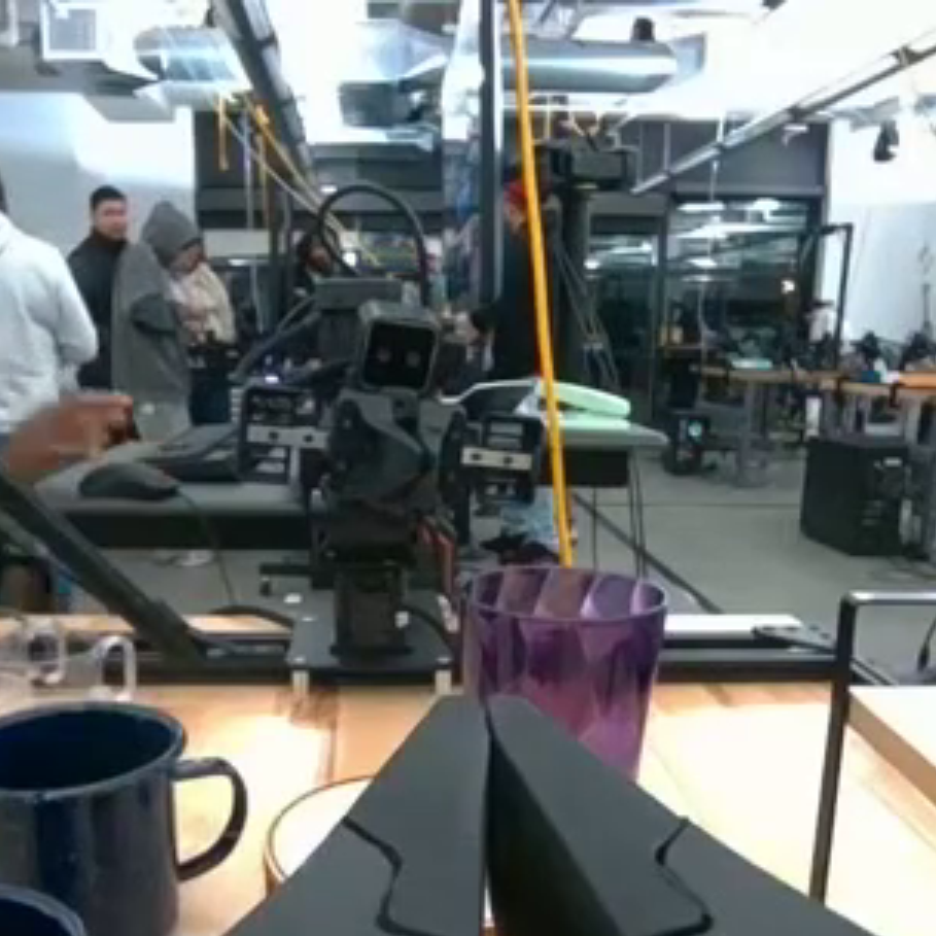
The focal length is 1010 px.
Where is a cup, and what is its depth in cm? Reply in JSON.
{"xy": [566, 622], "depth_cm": 38.4}
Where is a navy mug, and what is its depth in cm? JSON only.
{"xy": [66, 798], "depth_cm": 39.2}
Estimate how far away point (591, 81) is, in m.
4.824
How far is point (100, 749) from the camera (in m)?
0.479
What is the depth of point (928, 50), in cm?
477.0
